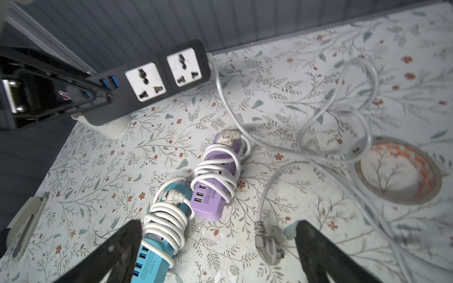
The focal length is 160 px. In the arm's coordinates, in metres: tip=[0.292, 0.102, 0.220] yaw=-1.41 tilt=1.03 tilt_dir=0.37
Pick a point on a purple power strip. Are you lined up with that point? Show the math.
Purple power strip: at (206, 201)
Spot straight below the gripper: (258, 235)
Error right in the picture ≈ -0.073 m
Error up in the picture ≈ 0.043 m
Picture right, in the arm's axes = (cos(yaw), sin(yaw)) = (cos(-1.41), sin(-1.41)) = (0.160, -0.987)
Picture up, in the arm's axes = (-sin(yaw), cos(yaw)) = (0.987, 0.160)
Move = error right × picture right + error up × picture up = -0.073 × (0.160, -0.987) + 0.043 × (0.987, 0.160) = (0.031, 0.079) m
Target = tip + move = (0.292, 0.102) + (0.031, 0.079) = (0.323, 0.181) m
Length of the move = √(0.031² + 0.079²) = 0.085 m
Lined up (within 0.02 m)? 0.085 ≥ 0.02, so no
